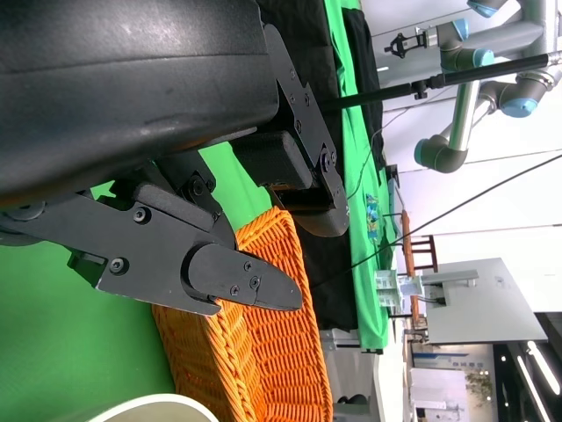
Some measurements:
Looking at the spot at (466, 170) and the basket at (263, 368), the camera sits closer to the basket at (263, 368).
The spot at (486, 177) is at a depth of 186.1 centimeters.
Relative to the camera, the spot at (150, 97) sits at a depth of 6.1 centimeters.
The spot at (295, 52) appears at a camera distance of 74.5 centimeters.
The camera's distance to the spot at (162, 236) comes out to 8.4 centimeters.
